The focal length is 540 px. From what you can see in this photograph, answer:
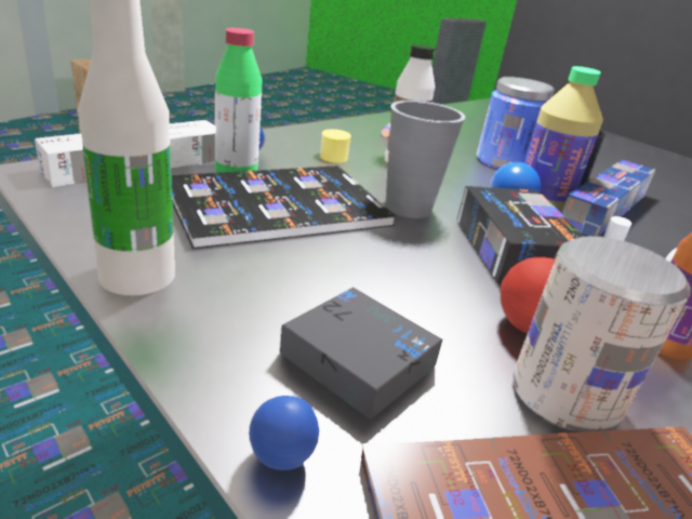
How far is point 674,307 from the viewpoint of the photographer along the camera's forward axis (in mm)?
308

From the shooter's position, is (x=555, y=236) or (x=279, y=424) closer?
(x=279, y=424)

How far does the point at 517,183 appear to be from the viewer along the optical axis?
2.062ft

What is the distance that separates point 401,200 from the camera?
60.2 cm

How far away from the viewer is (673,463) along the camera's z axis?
0.331 m

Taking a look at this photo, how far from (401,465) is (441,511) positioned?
0.106ft

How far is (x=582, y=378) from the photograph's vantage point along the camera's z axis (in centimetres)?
33.5

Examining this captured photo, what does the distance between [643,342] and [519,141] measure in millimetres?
496

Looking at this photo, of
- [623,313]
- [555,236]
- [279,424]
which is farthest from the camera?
[555,236]

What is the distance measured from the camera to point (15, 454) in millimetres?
1068

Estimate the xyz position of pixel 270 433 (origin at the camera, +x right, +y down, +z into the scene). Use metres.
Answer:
(-0.039, 0.090, 0.283)

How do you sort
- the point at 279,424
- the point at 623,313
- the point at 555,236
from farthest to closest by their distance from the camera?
the point at 555,236
the point at 623,313
the point at 279,424

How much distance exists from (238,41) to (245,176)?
0.145 metres

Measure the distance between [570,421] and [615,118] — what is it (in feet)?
2.821

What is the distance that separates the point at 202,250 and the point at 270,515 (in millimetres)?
274

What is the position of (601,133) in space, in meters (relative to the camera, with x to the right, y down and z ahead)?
(0.342, -0.169, 0.742)

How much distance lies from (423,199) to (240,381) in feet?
1.053

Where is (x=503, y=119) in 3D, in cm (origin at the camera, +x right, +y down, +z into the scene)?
(21.6, -19.3, 75.6)

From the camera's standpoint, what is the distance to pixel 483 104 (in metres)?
1.134

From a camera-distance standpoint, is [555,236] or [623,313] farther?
[555,236]

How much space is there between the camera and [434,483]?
0.968ft

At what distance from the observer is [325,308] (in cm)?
39.7
